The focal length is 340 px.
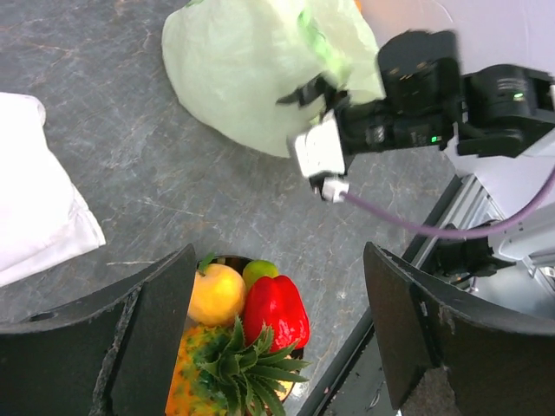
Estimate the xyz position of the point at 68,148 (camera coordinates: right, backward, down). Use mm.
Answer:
(-281, -440, -79)

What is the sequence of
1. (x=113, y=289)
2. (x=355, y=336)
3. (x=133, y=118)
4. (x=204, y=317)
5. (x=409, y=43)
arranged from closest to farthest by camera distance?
1. (x=113, y=289)
2. (x=409, y=43)
3. (x=204, y=317)
4. (x=133, y=118)
5. (x=355, y=336)

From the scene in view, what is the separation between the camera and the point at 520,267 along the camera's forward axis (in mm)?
875

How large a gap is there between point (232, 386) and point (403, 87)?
316 millimetres

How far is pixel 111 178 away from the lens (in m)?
0.46

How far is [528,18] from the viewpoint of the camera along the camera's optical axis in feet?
2.14

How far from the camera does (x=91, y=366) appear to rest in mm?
69

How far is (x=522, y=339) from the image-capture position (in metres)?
0.05

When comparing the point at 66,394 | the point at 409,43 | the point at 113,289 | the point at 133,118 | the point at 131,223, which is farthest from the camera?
the point at 133,118

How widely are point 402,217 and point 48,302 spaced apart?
2.055 ft

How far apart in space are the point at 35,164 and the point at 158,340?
389mm

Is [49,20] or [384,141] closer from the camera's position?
[384,141]

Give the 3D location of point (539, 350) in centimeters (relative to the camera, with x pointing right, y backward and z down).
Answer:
(3.7, -4.9, 2.1)

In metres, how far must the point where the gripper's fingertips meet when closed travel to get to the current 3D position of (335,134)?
0.20

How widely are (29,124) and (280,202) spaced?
35.7cm

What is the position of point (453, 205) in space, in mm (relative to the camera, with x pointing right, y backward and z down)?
(411, -816, -8)

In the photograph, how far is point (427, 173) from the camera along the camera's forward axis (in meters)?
0.80

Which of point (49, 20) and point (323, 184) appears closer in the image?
point (323, 184)

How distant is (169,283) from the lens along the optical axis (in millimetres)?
116

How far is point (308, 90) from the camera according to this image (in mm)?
359

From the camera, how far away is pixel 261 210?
55.6 cm

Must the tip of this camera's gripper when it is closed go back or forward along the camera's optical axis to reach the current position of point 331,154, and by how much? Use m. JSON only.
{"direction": "forward", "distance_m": 0.178}

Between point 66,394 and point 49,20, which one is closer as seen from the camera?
point 66,394

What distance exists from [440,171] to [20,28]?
33.47 inches

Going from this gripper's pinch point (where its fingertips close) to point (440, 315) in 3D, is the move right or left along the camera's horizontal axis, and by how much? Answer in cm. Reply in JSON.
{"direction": "right", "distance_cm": 3.9}

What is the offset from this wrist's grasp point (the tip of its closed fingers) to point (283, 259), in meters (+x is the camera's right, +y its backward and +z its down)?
(0.003, -0.399, 0.063)

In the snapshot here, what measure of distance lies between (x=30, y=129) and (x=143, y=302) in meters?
0.41
